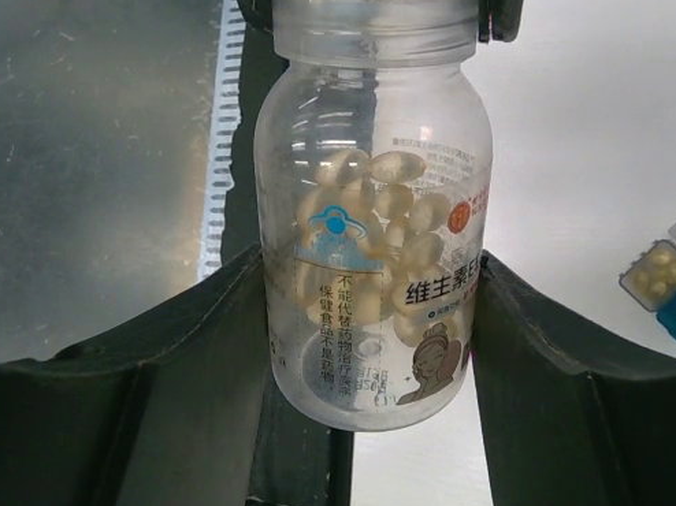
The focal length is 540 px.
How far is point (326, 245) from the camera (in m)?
0.101
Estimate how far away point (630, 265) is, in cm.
33.3
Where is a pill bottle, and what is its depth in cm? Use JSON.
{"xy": [374, 131], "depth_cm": 9.4}
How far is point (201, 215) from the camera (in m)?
0.443
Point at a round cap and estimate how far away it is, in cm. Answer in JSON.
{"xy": [344, 17], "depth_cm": 8.7}
